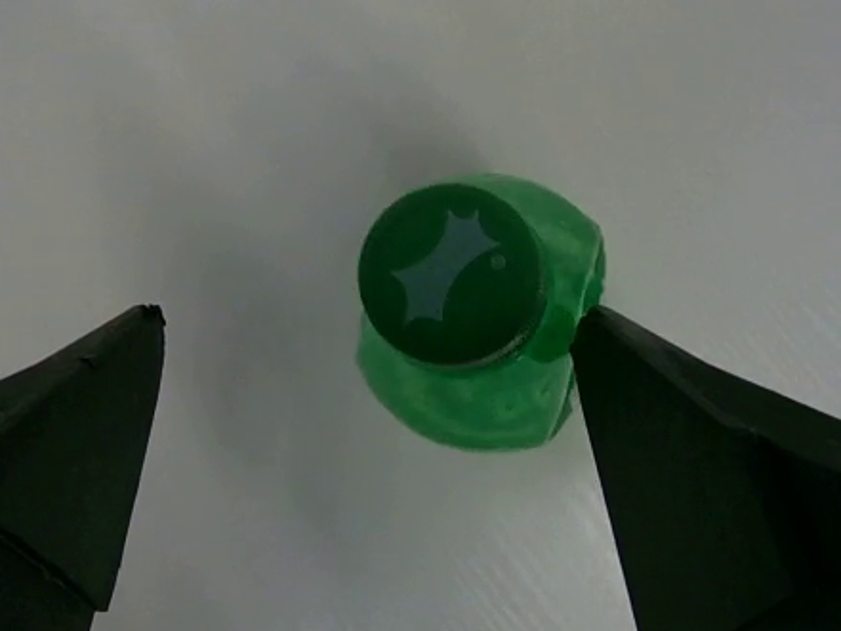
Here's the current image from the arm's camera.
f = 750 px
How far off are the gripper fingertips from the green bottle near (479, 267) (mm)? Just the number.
35
